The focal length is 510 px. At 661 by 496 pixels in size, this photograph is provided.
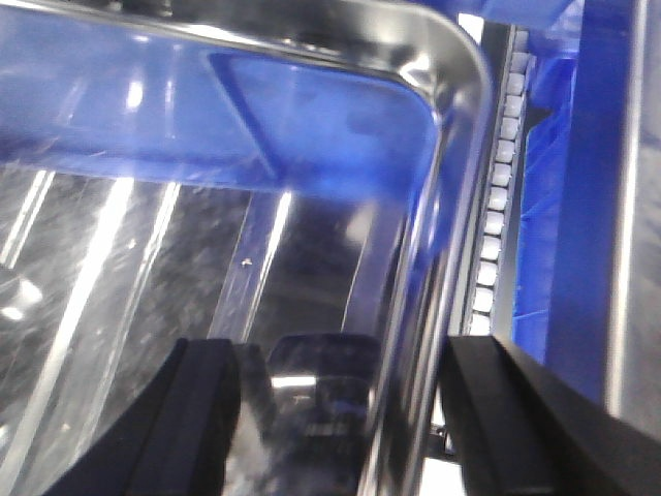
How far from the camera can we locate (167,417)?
8.8cm

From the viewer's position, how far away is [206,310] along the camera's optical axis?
0.21 meters

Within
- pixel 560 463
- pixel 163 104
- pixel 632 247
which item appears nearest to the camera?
pixel 560 463

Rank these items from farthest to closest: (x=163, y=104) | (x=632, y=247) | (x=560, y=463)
1. (x=163, y=104)
2. (x=632, y=247)
3. (x=560, y=463)

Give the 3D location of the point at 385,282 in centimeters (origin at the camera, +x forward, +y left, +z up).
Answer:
(20.1, -2.2, -2.0)

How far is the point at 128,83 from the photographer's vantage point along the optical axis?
0.18 m

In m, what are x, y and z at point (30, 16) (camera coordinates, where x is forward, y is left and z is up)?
(0.162, 0.094, 0.068)

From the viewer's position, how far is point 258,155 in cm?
21.5

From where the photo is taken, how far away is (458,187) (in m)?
0.14

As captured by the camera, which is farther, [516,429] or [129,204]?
[129,204]

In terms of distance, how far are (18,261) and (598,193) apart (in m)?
0.22

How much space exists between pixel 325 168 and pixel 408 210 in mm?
39

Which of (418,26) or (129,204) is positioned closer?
(418,26)

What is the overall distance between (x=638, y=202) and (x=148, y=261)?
183 millimetres

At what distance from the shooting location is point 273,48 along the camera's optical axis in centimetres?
16.0

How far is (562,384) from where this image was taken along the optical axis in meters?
0.09

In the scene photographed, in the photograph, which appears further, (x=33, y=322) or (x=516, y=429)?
(x=33, y=322)

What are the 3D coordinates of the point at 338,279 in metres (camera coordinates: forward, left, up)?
(0.206, -0.003, -0.019)

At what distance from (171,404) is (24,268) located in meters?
0.17

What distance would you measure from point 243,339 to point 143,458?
0.418ft

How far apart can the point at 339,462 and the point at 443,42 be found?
13.7 cm

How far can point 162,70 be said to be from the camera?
174 millimetres

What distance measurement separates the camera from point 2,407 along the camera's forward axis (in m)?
0.20
